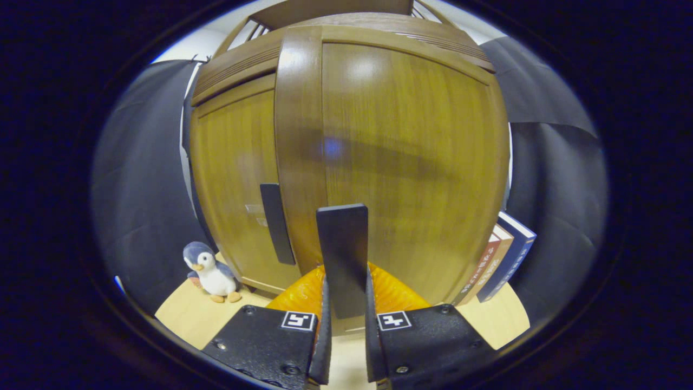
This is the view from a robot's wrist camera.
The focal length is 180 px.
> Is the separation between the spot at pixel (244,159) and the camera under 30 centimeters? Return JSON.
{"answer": true}
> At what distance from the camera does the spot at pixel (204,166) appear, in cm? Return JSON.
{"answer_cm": 24}
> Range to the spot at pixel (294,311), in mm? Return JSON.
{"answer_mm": 67}
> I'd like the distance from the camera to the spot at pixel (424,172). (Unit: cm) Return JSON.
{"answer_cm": 19}
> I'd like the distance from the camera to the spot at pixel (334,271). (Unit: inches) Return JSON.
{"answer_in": 4}
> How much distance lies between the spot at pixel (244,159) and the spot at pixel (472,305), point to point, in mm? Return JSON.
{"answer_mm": 690}
